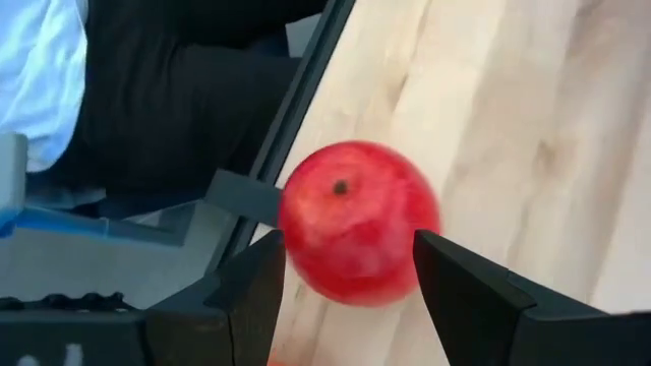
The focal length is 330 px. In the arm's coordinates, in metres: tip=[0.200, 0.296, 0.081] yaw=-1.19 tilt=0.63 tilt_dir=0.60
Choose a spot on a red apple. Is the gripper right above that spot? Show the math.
Red apple: at (355, 224)
Where the gripper would land: (360, 246)
Error right in the image ≈ -0.001 m
Error up in the image ≈ 0.009 m
Image right, in the arm's axes = (cos(yaw), sin(yaw)) = (cos(-1.19), sin(-1.19)) = (0.372, -0.928)
Image up, in the arm's axes = (-sin(yaw), cos(yaw)) = (0.928, 0.372)
Move = error right × image right + error up × image up = -0.001 × (0.372, -0.928) + 0.009 × (0.928, 0.372) = (0.008, 0.004) m
Target = tip + move = (0.200, 0.296) + (0.008, 0.004) = (0.208, 0.300) m
Distance to move = √(0.008² + 0.004²) = 0.009 m
Lined up (within 0.02 m)? 0.009 < 0.02, so yes
